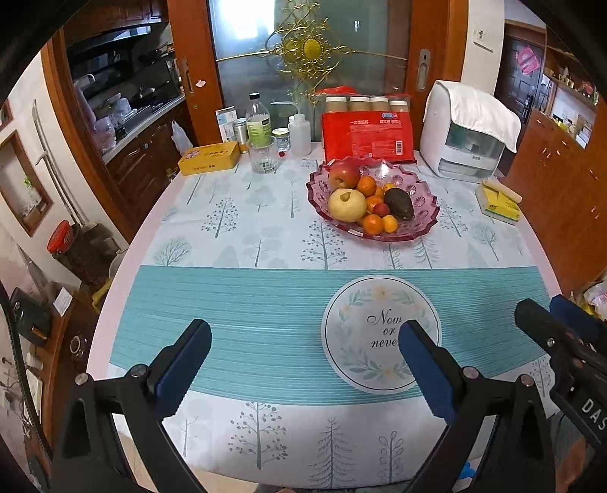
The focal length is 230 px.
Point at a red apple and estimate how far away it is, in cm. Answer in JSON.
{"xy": [343, 175], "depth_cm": 45.9}
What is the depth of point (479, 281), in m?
0.379
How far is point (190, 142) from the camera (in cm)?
163.8
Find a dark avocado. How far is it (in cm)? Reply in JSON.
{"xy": [398, 204], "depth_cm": 43.7}
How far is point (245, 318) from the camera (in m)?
0.363
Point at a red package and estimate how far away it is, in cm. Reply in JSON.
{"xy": [368, 137], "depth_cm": 54.6}
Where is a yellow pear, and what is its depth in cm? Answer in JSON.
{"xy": [346, 205], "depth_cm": 40.5}
